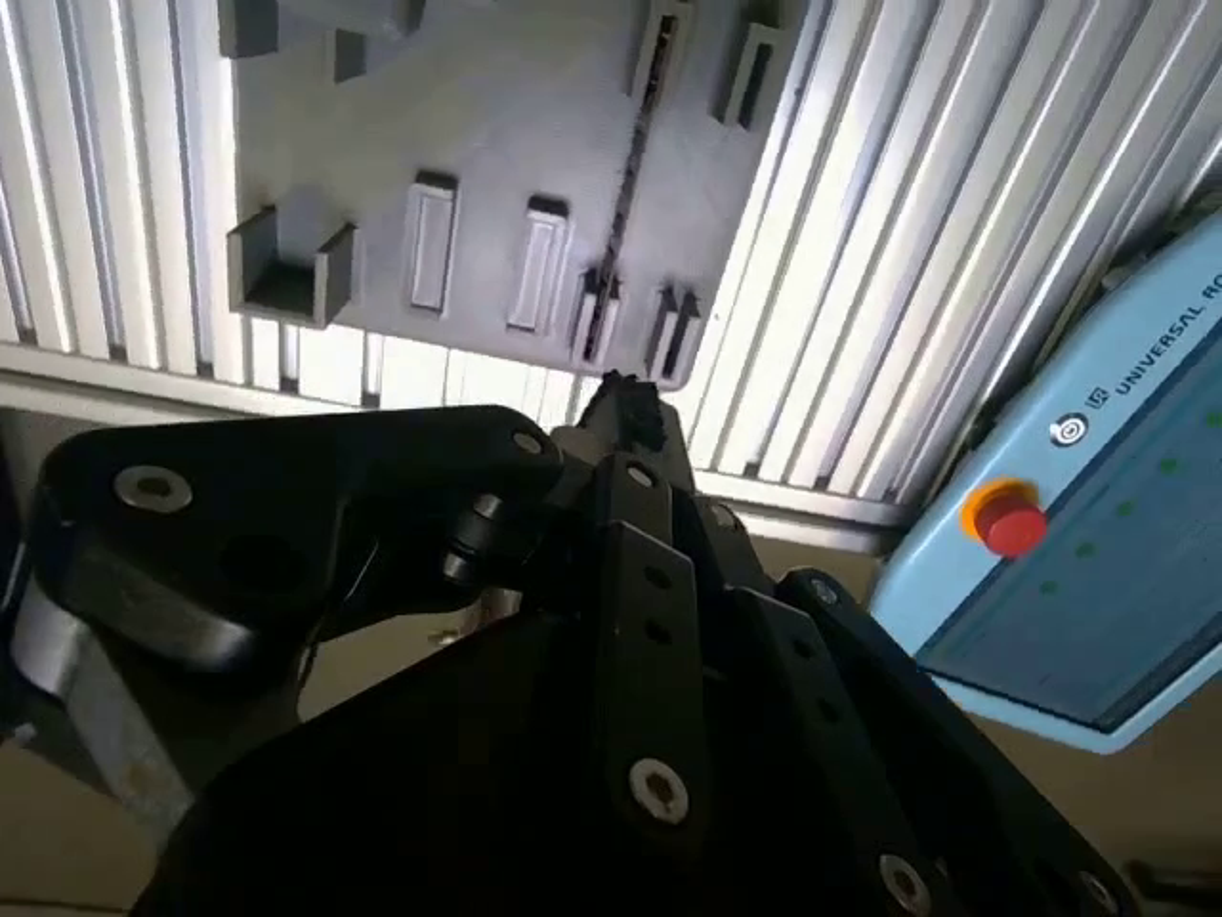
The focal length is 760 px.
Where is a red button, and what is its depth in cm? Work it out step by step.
Location: (1012, 524)
Opposite edges: (992, 499), (1030, 550)
Span in the image = √((1030 - 992)² + (550 - 499)²) = 64 px
Real span ≈ 3.0 cm
Depth = focal length · real span / span in the image = 760 · 3.0 / 64 = 35.6 cm
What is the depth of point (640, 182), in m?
0.313
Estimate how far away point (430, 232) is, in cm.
31.7
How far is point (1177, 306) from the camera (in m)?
0.316
